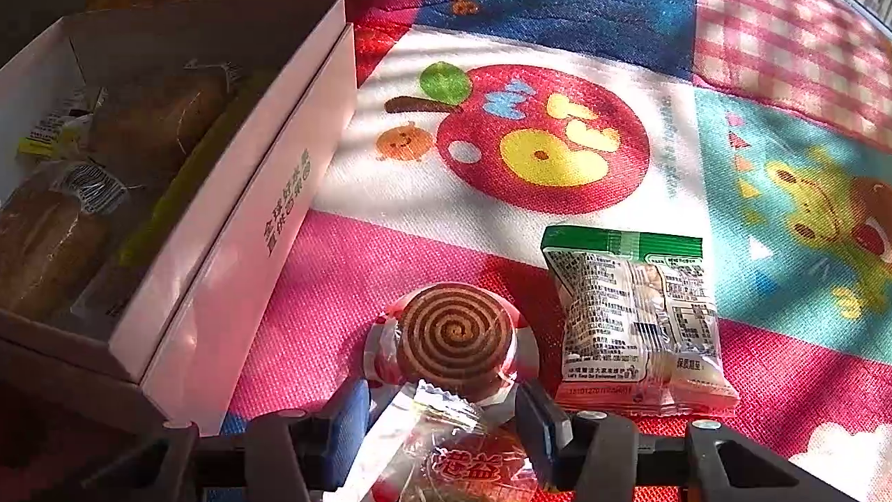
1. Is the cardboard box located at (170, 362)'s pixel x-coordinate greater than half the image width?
no
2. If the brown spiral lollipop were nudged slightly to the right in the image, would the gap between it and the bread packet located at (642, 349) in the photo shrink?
yes
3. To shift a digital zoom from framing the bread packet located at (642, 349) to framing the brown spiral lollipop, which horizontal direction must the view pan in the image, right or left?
left
